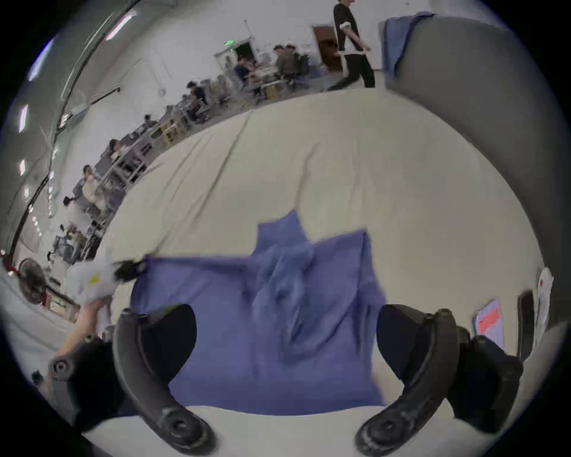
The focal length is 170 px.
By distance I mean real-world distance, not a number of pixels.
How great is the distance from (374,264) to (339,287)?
6.6 cm

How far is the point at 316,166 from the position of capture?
15.04 inches

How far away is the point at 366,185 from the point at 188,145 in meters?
1.010

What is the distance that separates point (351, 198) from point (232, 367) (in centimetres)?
35.9

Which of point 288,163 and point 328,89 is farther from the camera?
point 328,89

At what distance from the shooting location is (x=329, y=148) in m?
0.409

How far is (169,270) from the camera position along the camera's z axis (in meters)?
0.340

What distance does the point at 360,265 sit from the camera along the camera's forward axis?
0.230 meters

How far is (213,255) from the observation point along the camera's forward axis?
325 mm

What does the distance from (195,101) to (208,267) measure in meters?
5.051

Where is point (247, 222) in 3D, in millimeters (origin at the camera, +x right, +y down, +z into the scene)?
(-79, -13, 345)

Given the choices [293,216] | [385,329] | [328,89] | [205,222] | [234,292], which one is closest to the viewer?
[385,329]

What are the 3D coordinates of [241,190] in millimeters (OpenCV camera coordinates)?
(-110, -97, 411)

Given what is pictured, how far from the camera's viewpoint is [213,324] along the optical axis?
0.245 meters

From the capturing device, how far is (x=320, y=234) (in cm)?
28.4

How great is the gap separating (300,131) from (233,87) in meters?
3.754

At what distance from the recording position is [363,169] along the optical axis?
337mm

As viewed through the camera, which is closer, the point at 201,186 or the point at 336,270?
the point at 336,270

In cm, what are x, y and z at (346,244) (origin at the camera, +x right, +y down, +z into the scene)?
(9.7, 2.5, 25.6)

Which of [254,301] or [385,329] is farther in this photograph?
[254,301]

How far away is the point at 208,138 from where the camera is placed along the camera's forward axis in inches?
30.55

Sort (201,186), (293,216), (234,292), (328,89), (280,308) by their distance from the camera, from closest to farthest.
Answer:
(280,308), (234,292), (293,216), (201,186), (328,89)

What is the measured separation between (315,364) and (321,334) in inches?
1.72
